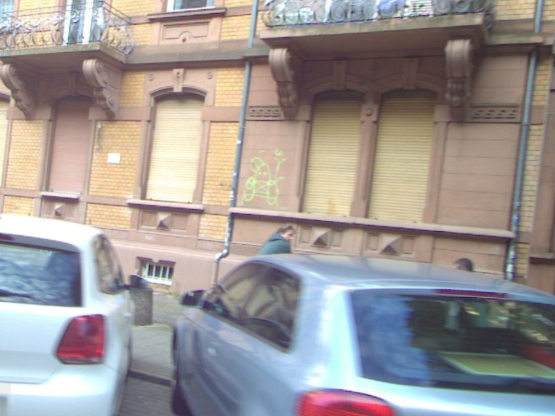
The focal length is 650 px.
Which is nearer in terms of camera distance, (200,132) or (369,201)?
(369,201)

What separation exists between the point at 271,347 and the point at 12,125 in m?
13.2

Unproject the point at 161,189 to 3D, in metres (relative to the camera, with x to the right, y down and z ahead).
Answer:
(-2.39, -0.38, 13.17)

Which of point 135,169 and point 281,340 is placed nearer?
point 281,340

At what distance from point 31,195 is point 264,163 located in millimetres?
5724

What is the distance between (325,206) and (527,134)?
10.6ft

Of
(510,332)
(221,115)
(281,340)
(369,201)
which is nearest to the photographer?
(281,340)

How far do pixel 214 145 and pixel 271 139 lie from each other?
4.08 feet

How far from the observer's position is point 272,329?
3.40m

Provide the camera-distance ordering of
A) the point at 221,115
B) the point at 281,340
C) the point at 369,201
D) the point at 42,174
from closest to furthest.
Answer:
the point at 281,340 → the point at 369,201 → the point at 221,115 → the point at 42,174

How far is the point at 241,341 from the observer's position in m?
3.41

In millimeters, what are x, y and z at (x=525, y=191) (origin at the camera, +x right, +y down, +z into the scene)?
(3651, -217, 10720)

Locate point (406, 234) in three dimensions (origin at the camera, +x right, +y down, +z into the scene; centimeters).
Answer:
(204, 42, 1117)

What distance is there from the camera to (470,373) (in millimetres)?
2692

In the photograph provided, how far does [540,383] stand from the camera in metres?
2.62

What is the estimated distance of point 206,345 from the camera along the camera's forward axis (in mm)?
4040

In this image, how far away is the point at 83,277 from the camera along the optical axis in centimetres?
320

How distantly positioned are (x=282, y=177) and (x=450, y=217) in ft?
9.44

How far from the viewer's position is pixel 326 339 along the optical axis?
2.68 m

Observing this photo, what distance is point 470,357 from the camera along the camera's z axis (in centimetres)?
295

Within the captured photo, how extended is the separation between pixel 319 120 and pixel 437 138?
2032 millimetres

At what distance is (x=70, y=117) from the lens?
1418cm

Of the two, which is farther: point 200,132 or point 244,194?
point 200,132
